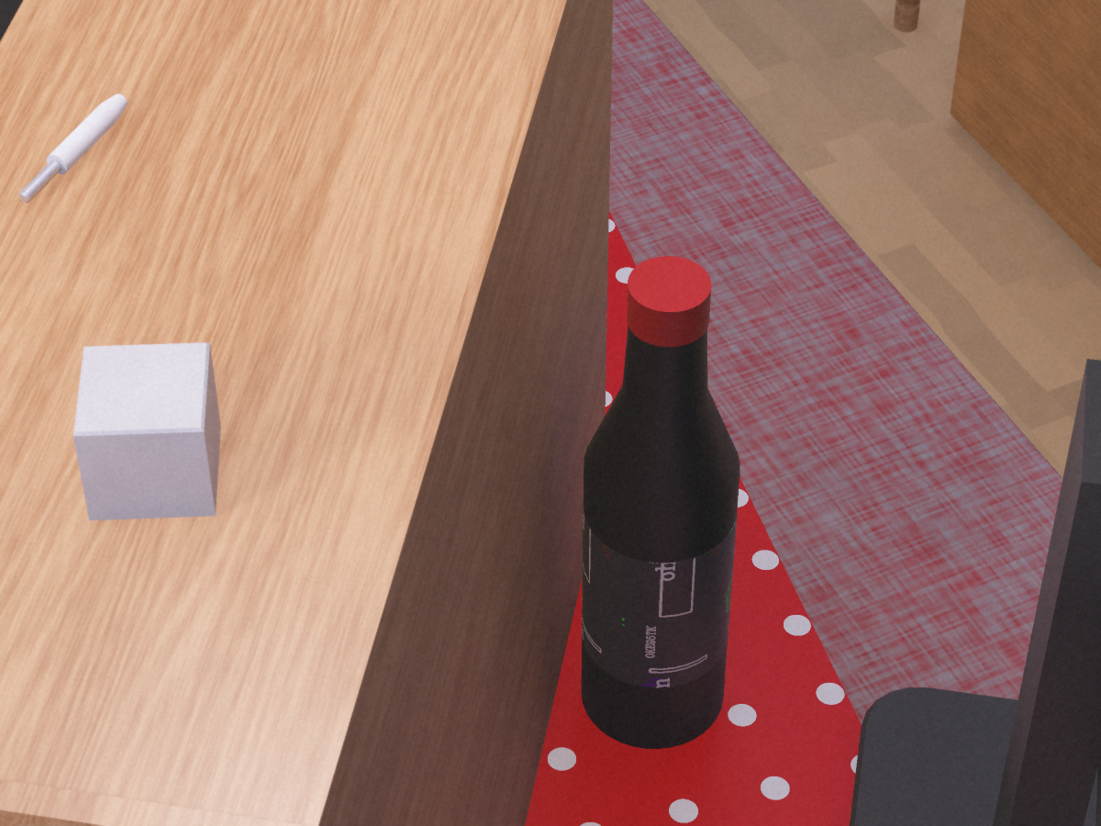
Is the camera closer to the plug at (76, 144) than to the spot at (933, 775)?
yes
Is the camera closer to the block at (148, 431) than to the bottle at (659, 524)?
yes
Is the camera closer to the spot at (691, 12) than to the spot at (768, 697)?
no
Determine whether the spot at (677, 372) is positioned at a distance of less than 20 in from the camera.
no
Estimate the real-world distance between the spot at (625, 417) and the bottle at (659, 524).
About 1.7 in apart.
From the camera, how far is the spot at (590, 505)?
I'd say 38.6 in.
